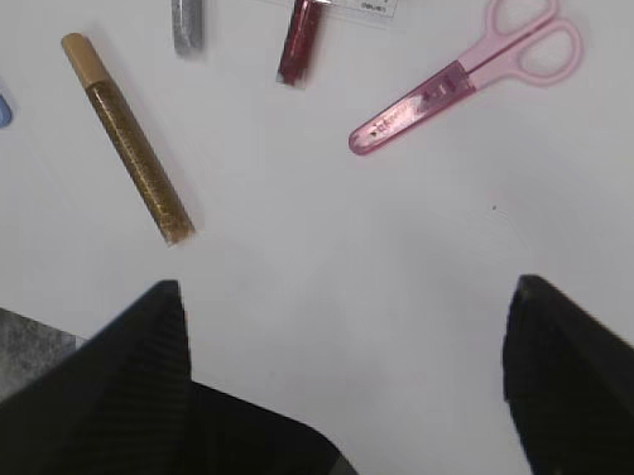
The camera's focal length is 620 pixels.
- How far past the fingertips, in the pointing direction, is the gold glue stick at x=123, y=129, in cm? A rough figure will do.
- 22 cm
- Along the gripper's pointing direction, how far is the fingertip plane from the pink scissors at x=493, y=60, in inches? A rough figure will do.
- 8 in
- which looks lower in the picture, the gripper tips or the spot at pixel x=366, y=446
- The spot at pixel x=366, y=446
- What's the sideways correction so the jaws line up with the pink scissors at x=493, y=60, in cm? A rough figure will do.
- 8 cm to the right
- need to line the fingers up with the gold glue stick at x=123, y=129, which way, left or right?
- Left
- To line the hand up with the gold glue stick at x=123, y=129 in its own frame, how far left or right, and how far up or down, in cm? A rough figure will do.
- 12 cm to the left, 5 cm down
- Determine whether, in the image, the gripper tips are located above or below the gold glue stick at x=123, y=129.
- Below
